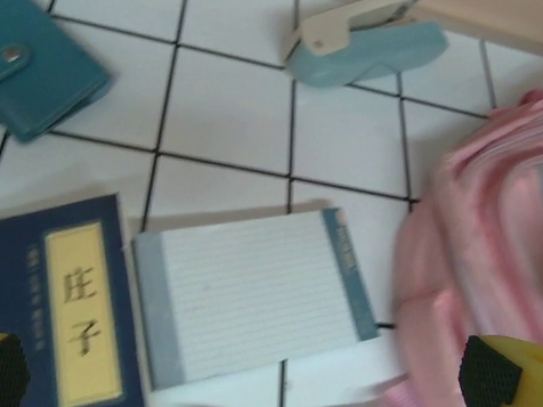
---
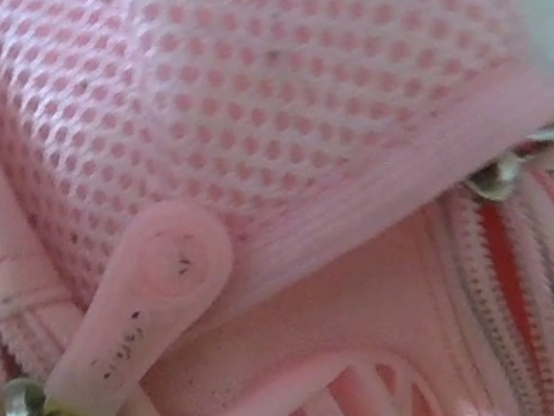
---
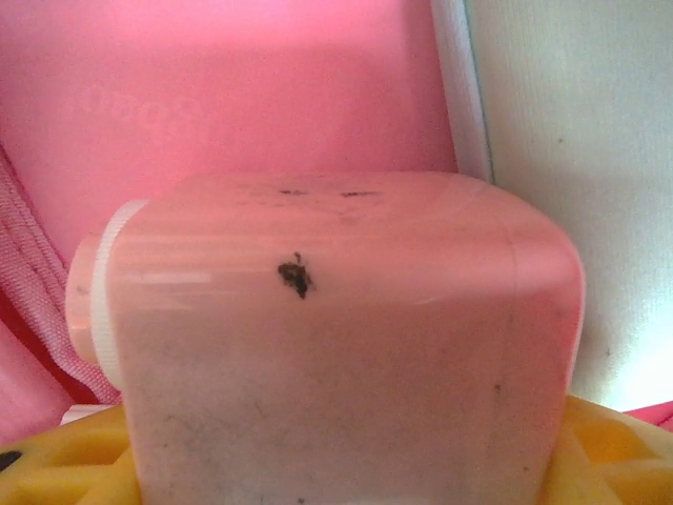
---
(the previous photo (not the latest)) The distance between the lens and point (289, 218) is 8.9 centimetres.
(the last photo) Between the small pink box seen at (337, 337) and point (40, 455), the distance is 5.1 centimetres.
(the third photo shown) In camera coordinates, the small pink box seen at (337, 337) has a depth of 4.9 centimetres.
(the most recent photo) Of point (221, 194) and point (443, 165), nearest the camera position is point (221, 194).
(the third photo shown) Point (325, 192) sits 6.6 centimetres from the camera.
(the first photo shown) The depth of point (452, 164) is 34.5 centimetres.
